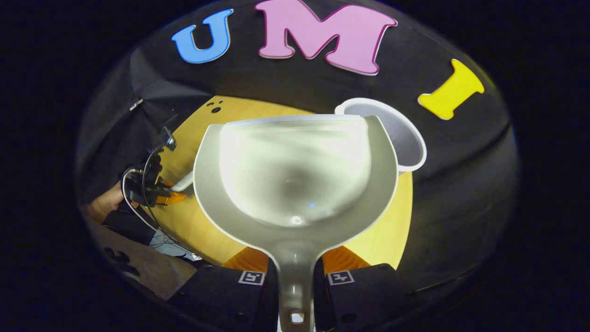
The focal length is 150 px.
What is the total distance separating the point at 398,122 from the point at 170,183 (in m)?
0.683

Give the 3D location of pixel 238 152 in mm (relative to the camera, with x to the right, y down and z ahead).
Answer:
(-65, -18, 164)

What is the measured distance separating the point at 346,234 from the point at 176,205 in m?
0.529

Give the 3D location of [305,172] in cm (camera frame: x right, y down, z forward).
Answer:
(1.1, 0.7, 15.9)

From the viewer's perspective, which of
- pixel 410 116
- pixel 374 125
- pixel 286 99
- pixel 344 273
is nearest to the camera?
pixel 344 273

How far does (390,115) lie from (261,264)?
1.406 ft

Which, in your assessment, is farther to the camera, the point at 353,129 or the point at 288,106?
the point at 288,106

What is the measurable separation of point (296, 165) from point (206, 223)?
378 mm

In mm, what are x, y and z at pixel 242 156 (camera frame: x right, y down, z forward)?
(-61, -13, 164)

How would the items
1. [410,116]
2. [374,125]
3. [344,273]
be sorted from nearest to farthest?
[344,273] < [374,125] < [410,116]

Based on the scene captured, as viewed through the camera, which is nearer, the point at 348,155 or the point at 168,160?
the point at 348,155

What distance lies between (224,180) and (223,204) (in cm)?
3.5

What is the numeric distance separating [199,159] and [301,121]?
0.117 metres

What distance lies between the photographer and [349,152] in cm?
15.6

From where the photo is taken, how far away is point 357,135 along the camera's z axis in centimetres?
15.5

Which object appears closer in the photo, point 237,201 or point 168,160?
point 237,201

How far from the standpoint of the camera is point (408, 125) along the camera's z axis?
284 mm

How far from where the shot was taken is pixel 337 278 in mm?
59

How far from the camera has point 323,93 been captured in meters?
0.475

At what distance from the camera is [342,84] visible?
40.1 centimetres

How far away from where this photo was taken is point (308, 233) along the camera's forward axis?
126 mm

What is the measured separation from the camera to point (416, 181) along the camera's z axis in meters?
0.455

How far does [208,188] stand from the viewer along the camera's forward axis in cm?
13.0
